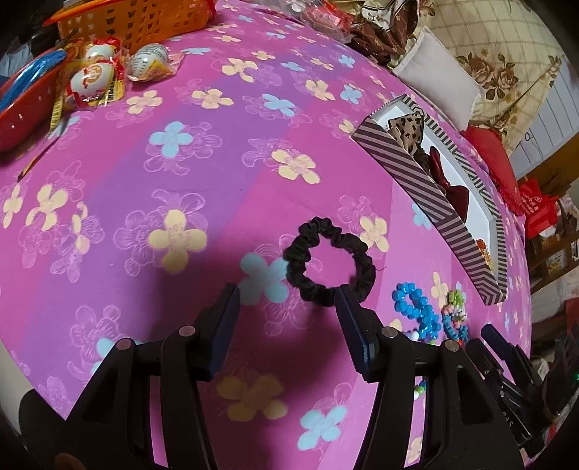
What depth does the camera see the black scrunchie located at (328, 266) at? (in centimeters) About 15.8 centimeters from the camera.
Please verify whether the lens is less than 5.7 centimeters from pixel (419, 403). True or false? false
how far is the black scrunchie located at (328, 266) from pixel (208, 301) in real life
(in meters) Best guess: 0.086 meters.
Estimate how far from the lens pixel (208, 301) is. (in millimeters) Estimated at 122 millimeters.
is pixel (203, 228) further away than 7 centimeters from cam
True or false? true
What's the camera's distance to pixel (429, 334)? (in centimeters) It's 15.7 centimeters away.
